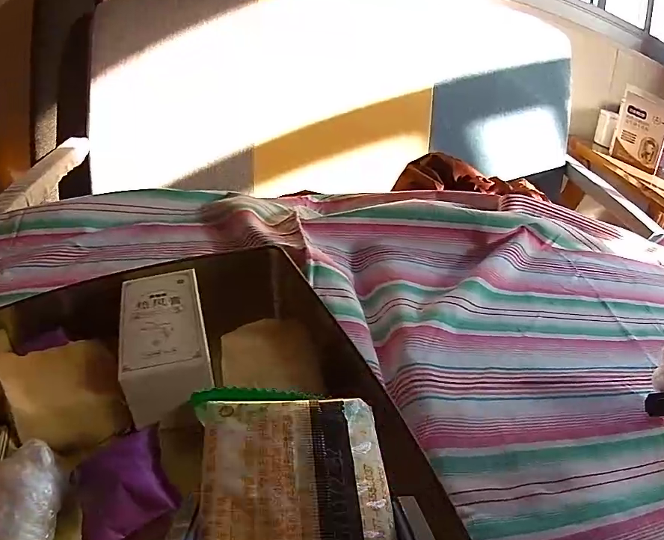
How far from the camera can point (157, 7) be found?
34.07 inches

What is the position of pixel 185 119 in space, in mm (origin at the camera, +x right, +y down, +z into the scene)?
(-308, -345, 941)

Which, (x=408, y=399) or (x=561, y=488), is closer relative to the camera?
(x=561, y=488)

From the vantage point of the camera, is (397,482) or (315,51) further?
(315,51)

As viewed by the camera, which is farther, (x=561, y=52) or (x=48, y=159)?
(x=561, y=52)

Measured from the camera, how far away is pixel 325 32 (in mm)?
914

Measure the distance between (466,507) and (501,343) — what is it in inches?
6.56

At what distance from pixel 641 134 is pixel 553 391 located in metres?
1.19

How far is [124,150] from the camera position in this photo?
947 mm

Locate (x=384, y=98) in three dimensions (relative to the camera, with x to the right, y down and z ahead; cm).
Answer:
(11.7, -38.3, 96.1)

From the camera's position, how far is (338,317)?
1.099 feet

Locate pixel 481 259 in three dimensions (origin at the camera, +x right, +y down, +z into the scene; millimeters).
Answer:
(150, -15, 452)

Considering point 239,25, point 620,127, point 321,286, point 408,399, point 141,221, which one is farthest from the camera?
point 620,127

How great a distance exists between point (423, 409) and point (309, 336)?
8.5cm

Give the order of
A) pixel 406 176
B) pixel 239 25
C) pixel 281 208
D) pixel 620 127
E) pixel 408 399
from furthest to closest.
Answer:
1. pixel 620 127
2. pixel 239 25
3. pixel 406 176
4. pixel 281 208
5. pixel 408 399

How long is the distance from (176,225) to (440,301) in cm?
28.8

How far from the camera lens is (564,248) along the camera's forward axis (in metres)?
0.54

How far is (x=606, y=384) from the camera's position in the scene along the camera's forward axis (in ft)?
1.08

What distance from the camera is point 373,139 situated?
3.255ft

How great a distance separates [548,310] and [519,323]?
55 millimetres

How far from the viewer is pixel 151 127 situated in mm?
940

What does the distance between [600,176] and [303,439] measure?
1.34 m

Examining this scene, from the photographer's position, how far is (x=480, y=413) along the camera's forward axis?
28.1cm
